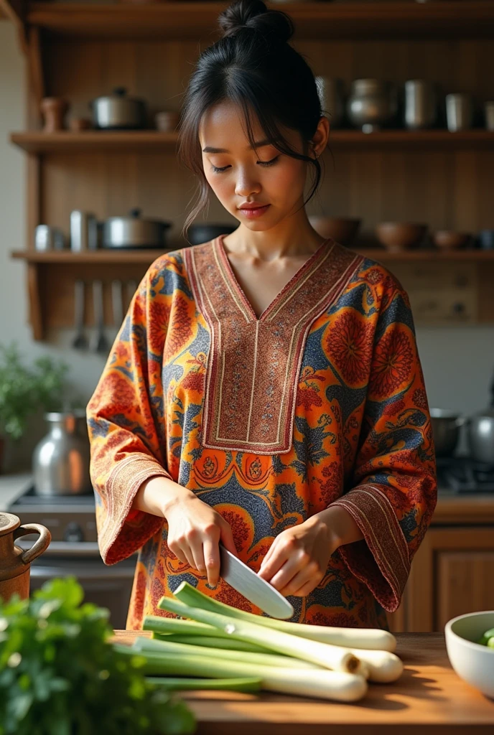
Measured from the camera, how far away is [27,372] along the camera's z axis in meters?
2.95

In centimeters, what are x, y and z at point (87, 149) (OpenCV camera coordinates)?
(-55, -75, 292)

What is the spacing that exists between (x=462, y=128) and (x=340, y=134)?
0.42 metres

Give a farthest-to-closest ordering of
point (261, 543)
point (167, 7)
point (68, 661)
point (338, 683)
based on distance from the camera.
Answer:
point (167, 7) > point (261, 543) > point (338, 683) > point (68, 661)

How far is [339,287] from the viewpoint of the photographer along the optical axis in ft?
4.43

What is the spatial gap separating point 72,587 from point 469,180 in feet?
8.45

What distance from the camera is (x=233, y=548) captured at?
3.62 feet

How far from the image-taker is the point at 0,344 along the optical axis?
2.99m

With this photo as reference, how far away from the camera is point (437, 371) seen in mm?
3004

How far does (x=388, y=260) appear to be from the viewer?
9.42 ft

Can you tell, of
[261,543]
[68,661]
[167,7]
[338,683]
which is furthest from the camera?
[167,7]

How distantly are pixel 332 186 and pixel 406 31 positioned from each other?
560 mm

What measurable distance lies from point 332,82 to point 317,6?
0.77 feet

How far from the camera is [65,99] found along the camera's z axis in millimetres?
2887

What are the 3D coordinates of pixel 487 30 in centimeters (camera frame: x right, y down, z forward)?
(80, -112, 281)

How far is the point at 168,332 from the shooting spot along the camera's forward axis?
1368mm

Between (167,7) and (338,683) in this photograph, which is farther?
(167,7)

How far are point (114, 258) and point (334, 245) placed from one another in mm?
1420

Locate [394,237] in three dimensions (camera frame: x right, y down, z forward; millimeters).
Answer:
(479, -423, 2738)

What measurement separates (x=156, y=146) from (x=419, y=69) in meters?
0.95

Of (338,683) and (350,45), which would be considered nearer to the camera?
(338,683)

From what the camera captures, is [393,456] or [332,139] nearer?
[393,456]

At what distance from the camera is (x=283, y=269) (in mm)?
1384
